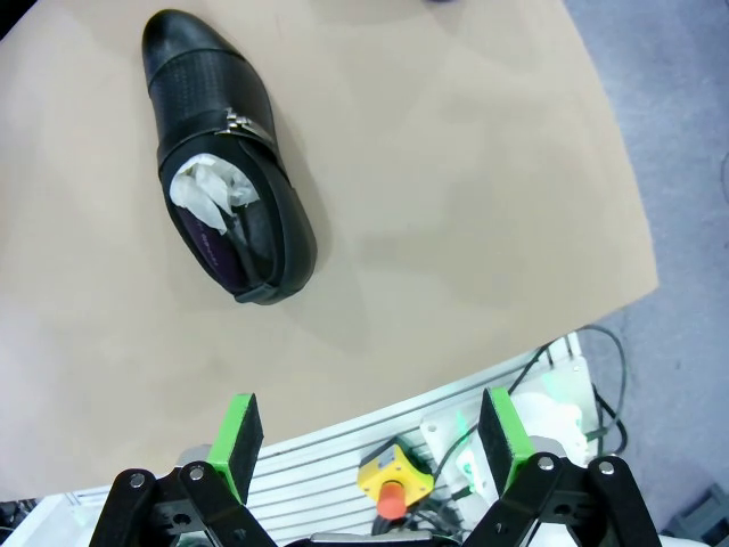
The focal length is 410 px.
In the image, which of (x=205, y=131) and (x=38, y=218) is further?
(x=38, y=218)

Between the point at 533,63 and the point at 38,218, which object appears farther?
the point at 38,218

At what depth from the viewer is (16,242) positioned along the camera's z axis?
0.364 meters

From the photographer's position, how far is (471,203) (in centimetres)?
33.3

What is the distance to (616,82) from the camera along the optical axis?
1054 millimetres

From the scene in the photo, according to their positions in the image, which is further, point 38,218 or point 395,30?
point 38,218

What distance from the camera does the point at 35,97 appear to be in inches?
12.56

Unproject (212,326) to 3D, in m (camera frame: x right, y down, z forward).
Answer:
(-0.146, 0.042, 0.374)

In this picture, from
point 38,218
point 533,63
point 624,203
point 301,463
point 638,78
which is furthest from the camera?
point 638,78

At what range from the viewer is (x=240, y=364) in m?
0.383

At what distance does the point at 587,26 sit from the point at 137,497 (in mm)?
1496

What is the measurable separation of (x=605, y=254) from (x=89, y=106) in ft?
1.710

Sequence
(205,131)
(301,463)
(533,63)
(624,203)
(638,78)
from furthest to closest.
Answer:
(638,78) → (301,463) → (624,203) → (533,63) → (205,131)

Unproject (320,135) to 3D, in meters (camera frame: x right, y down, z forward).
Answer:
(-0.037, -0.121, 0.325)

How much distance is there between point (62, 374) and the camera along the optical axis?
1.329 ft

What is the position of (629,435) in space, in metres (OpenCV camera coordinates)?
(1.077, 0.625, 1.362)

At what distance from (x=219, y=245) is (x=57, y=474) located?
0.515 meters

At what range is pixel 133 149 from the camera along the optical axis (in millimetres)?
333

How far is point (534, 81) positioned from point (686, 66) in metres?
1.362

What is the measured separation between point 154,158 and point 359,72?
0.200 m

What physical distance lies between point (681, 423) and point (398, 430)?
160.2 cm

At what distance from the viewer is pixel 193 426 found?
0.408 m

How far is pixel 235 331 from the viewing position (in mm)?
374
